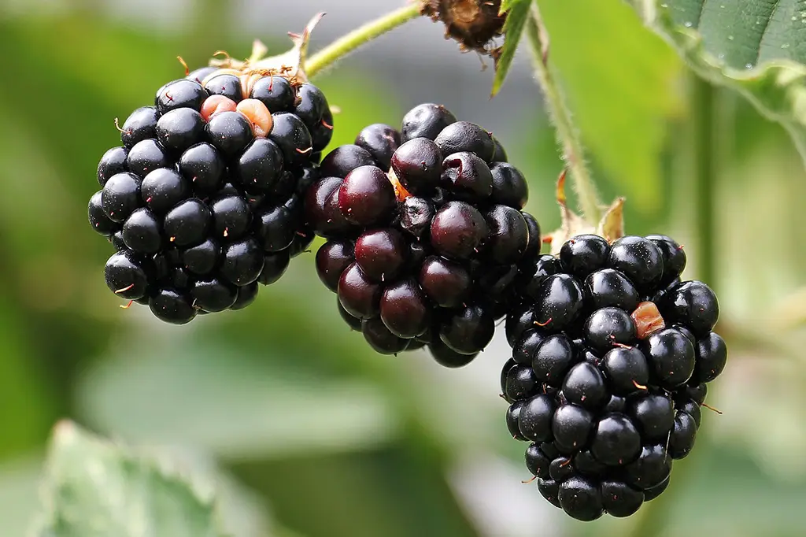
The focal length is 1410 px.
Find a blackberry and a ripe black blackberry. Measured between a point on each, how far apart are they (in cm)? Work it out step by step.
Blackberry: pixel (608, 369), depth ~ 12.0 cm
Ripe black blackberry: pixel (211, 187), depth ~ 12.5 cm
Difference in the image plane ~ 3.8 cm
Depth difference = 12.5 - 12.0 = 0.5 cm
Straight-line distance = sqrt(difference in the image plane**2 + depth difference**2) = sqrt(3.8**2 + 0.5**2) = 3.8 cm
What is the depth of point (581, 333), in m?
0.12
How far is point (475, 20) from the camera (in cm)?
13.3
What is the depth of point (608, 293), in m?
0.12
